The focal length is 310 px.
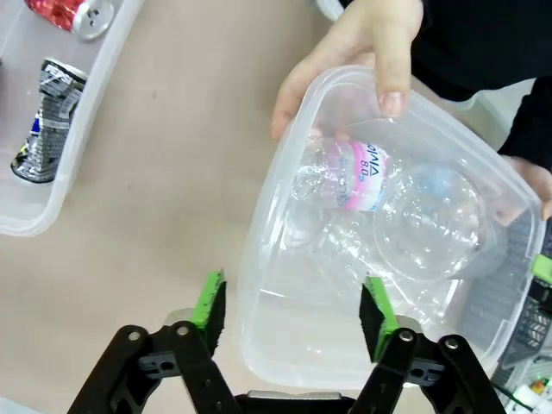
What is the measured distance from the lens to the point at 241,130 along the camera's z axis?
1.030 feet

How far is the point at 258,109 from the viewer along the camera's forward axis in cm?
31.6

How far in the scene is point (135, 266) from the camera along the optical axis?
0.978 ft

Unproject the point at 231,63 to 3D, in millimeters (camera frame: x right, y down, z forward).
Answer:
(-46, -155, 299)

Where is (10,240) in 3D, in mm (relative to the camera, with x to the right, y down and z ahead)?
(-284, 31, 247)

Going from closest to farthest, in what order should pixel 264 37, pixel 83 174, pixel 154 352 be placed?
pixel 154 352, pixel 83 174, pixel 264 37

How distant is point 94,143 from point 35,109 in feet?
0.265

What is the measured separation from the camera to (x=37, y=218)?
6.92 inches

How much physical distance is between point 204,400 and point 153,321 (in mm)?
276

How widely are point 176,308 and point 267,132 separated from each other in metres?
0.213

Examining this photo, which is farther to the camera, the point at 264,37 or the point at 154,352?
the point at 264,37

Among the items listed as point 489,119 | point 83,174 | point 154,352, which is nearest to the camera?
point 154,352

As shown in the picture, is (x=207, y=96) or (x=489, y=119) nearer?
(x=207, y=96)

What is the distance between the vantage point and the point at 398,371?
0.270 feet

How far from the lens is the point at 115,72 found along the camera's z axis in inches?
10.37

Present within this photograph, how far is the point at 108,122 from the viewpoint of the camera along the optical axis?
0.270 meters

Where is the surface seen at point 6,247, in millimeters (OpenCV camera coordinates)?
(-291, 39, 246)

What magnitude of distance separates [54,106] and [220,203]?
0.191 m

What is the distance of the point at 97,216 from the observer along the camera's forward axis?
0.279 m

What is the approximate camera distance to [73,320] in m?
0.281

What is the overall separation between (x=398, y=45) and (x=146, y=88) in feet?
0.765

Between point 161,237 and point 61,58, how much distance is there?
0.726ft

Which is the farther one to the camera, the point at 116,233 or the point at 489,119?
the point at 489,119
